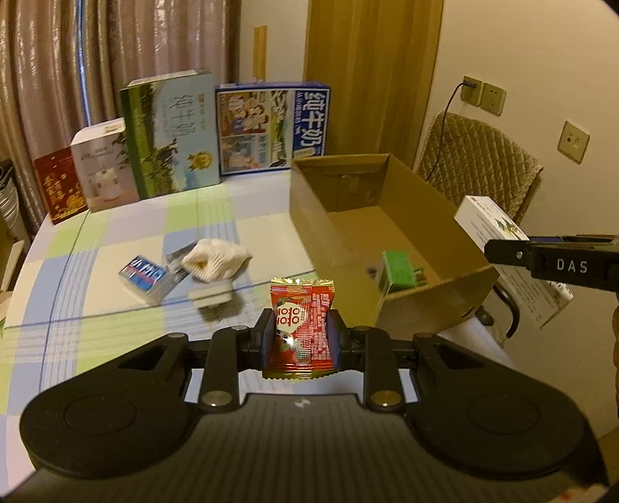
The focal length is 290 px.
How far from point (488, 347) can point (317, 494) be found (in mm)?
450

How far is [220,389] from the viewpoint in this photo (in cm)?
6.4

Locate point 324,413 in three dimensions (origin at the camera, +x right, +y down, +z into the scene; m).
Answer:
(0.005, 0.037, 0.056)

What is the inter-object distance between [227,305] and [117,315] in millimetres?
180

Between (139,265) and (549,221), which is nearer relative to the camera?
(139,265)

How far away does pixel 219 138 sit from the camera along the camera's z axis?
639 millimetres

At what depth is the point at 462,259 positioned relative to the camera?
16.33 inches

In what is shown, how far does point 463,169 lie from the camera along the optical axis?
79.3cm

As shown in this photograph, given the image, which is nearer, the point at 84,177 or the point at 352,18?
the point at 84,177

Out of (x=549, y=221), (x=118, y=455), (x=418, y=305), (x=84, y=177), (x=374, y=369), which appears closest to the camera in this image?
(x=118, y=455)

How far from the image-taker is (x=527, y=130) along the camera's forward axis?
23.29 inches

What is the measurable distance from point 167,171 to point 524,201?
3.050 ft

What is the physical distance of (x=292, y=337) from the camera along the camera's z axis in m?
0.147

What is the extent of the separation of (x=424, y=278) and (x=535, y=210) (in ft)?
1.748

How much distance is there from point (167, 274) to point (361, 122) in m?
0.745

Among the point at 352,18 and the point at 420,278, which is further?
the point at 352,18

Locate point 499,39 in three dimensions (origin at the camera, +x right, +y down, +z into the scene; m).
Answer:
(0.593, -0.621, 0.544)

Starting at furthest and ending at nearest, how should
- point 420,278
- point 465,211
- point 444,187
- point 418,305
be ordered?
point 444,187 → point 420,278 → point 418,305 → point 465,211

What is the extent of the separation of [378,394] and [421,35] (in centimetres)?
106.1

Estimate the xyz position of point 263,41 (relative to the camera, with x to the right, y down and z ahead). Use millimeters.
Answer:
(-144, -766, 878)

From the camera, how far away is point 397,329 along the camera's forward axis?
0.321 m

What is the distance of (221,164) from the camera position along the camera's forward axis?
26.87 inches

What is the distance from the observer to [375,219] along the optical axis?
0.599 metres
